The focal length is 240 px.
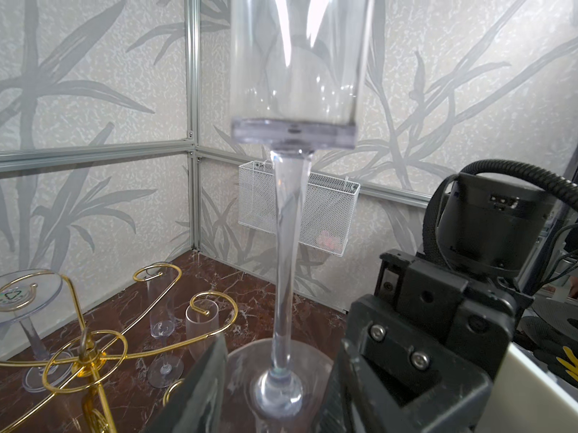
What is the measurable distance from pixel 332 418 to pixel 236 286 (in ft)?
2.456

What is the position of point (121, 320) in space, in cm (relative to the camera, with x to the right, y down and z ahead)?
(-43.9, 25.5, 62.0)

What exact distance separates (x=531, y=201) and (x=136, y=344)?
2.374 feet

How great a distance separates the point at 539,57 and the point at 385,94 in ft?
0.948

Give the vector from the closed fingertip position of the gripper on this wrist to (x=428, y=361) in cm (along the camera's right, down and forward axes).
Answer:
(6.8, 1.2, 2.1)

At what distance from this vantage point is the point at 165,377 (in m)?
0.514

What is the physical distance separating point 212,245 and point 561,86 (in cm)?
106.9

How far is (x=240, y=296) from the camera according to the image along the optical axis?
76.3cm

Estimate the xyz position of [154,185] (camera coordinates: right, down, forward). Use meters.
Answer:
(-0.445, -0.096, 0.786)

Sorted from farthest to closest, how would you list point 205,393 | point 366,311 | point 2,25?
1. point 2,25
2. point 366,311
3. point 205,393

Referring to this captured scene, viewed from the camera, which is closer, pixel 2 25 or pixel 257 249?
pixel 2 25

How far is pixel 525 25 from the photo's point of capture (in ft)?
1.660

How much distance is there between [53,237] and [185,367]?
42.6cm

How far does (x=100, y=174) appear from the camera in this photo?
625mm

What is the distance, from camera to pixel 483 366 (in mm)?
112

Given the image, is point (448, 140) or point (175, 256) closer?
point (448, 140)

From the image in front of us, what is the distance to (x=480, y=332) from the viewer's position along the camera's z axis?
11.2 cm

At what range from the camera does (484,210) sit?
15.2 centimetres

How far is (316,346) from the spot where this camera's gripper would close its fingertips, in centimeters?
61.8

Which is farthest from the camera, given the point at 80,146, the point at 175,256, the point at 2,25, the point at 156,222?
the point at 175,256

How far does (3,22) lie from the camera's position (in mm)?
413

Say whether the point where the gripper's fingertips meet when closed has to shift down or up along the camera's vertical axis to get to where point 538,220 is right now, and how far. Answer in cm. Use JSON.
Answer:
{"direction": "up", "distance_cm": 4.8}

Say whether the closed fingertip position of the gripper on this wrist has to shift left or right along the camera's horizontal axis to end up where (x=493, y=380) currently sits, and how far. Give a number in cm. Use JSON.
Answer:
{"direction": "right", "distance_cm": 9.3}

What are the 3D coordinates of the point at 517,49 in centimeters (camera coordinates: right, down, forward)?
(47.3, -32.5, 51.9)

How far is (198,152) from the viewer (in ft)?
2.874

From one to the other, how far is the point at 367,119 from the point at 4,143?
0.796 meters

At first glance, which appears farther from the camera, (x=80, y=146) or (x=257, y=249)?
(x=257, y=249)
